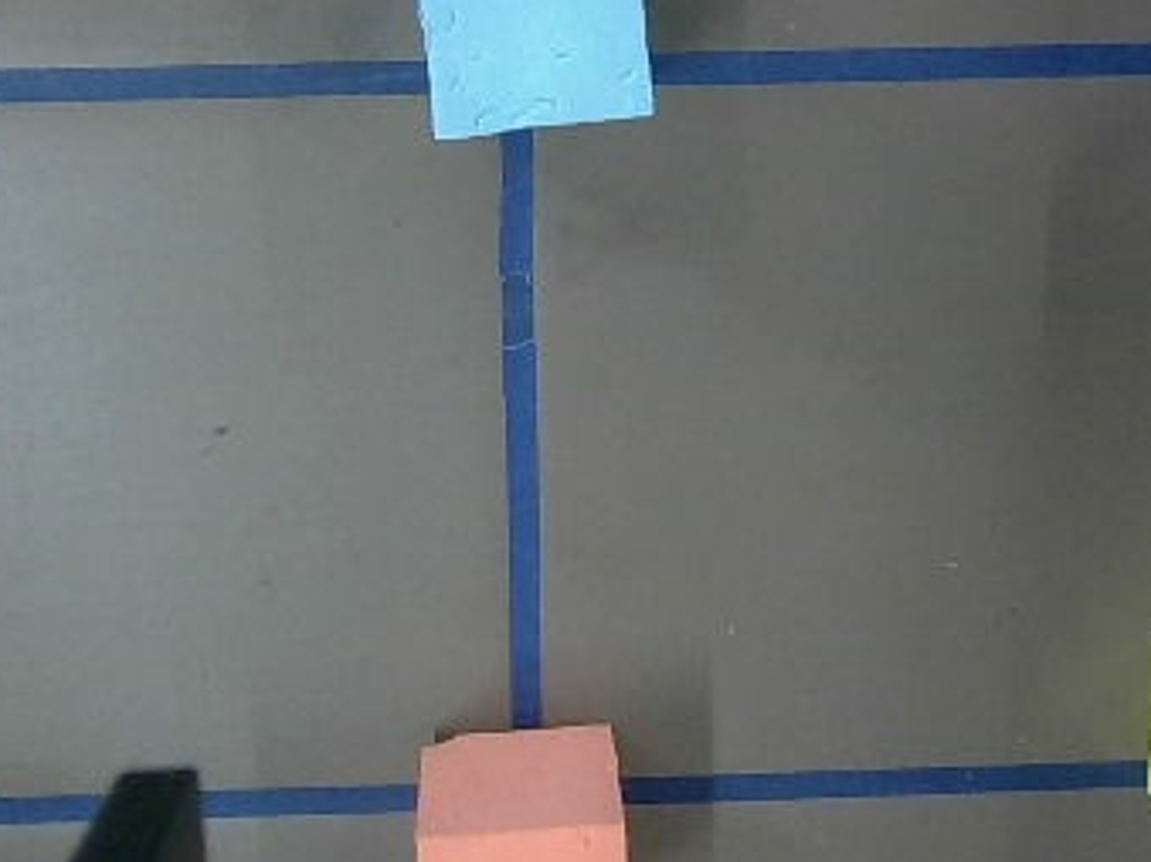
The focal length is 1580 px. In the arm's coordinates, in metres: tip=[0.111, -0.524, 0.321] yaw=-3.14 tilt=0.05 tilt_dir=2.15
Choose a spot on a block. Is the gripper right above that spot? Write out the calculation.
Block: at (524, 806)
Where the gripper would land: (569, 255)
Gap right in the image ≈ -0.017 m
Gap up in the image ≈ -0.159 m
Image right, in the arm's axes = (cos(yaw), sin(yaw)) = (cos(-3.14), sin(-3.14)) = (-1.000, -0.002)
Image up, in the arm's axes = (-sin(yaw), cos(yaw)) = (0.002, -1.000)
Move = gap right × image right + gap up × image up = -0.017 × (-1.000, -0.002) + (-0.159) × (0.002, -1.000) = (0.017, 0.159) m
Goal = tip + move = (0.111, -0.524) + (0.017, 0.159) = (0.128, -0.365) m
Distance to move = √(0.017² + 0.159²) = 0.160 m
Lined up (within 0.02 m)? 0.160 ≥ 0.02, so no
